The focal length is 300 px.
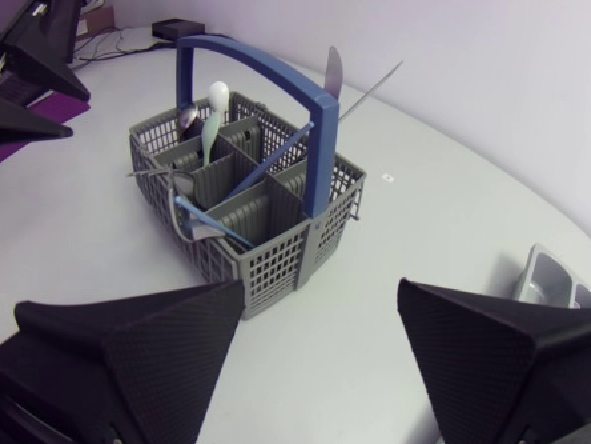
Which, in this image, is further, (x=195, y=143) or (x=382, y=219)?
(x=382, y=219)

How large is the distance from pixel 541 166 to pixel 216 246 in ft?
2.169

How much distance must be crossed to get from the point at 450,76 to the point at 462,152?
171 millimetres

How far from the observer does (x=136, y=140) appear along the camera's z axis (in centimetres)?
27.7

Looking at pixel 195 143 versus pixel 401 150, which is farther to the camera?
pixel 401 150

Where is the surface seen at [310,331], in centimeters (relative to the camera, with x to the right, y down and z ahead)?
(1.4, 10.9, 29.0)

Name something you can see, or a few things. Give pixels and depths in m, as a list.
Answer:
- basket (245,199): 0.260 m

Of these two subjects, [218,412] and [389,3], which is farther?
[389,3]

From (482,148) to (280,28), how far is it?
0.651 m

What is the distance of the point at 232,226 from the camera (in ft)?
0.850

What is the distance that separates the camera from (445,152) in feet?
1.806

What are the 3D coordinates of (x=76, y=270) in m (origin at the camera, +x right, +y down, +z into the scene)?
(-0.268, 0.061, 0.295)

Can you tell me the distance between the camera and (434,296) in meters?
0.079

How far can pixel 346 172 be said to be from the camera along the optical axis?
0.285 metres

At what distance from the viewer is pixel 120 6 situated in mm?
1372

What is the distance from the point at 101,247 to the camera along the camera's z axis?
322 mm

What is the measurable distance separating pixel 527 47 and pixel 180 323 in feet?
2.215

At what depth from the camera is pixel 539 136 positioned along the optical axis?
1.512 ft
